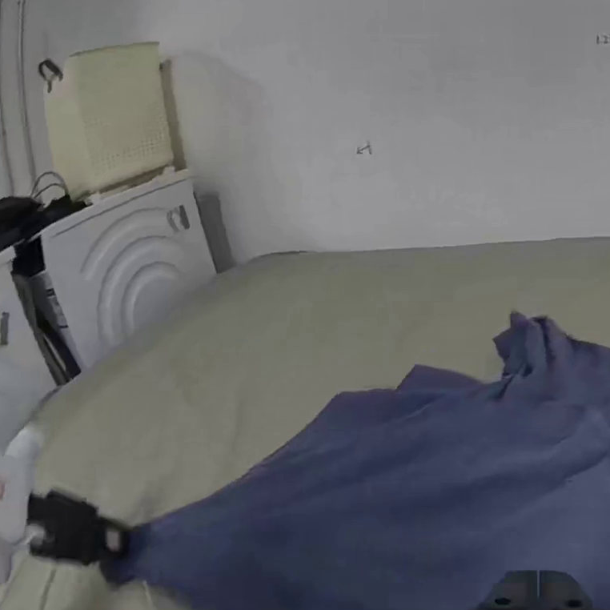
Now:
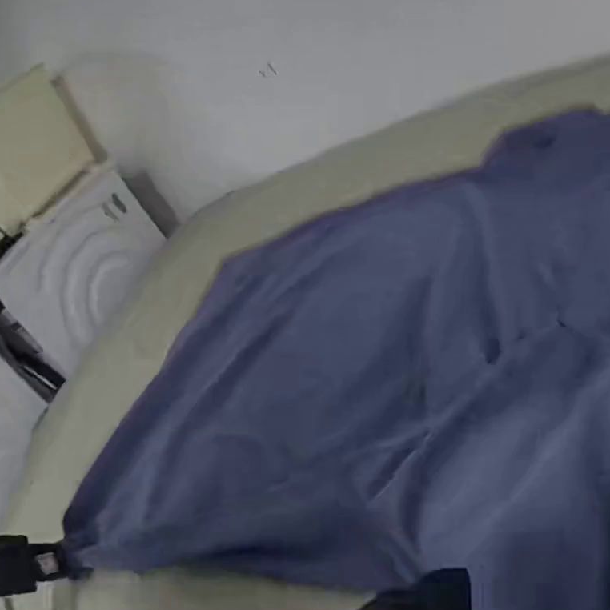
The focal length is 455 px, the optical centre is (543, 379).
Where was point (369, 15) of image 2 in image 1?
[475, 133]
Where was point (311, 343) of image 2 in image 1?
[403, 488]
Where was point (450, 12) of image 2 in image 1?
[549, 155]
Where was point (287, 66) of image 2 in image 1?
[384, 152]
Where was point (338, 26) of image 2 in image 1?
[443, 133]
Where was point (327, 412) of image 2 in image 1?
[422, 568]
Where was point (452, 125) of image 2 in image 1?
[534, 276]
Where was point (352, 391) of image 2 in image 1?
[449, 554]
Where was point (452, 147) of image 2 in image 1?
[537, 306]
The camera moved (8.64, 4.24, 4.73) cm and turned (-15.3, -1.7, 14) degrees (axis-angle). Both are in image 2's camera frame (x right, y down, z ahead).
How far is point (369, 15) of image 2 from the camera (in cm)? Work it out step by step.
Match in image 1: (475, 133)
Lens distortion: too large to triangulate
Depth by eye ~ 75.8 cm
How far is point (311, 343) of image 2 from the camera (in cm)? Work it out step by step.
Match in image 1: (403, 488)
Lens distortion: too large to triangulate
Depth by eye ~ 31.2 cm
